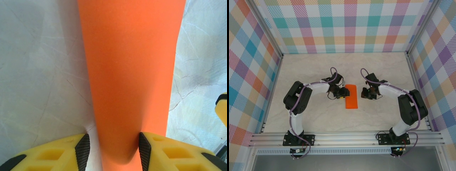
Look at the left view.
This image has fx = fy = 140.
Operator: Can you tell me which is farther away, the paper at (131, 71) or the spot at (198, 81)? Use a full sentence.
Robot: Of the paper at (131, 71) and the spot at (198, 81), the one sitting further away is the spot at (198, 81).
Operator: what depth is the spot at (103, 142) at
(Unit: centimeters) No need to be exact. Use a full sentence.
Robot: Relative to the camera, the spot at (103, 142) sits at a depth of 10 cm.
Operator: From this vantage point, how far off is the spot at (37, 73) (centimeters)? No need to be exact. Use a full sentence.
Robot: The camera sees the spot at (37, 73) at a depth of 6 cm.
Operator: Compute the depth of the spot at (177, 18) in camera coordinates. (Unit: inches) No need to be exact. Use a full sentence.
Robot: In camera coordinates, the spot at (177, 18) has a depth of 4 in.
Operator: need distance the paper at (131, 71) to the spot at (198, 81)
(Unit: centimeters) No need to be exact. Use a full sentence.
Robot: A string stretched from the paper at (131, 71) to the spot at (198, 81) would measure 12 cm.
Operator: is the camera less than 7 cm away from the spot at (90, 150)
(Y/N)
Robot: N
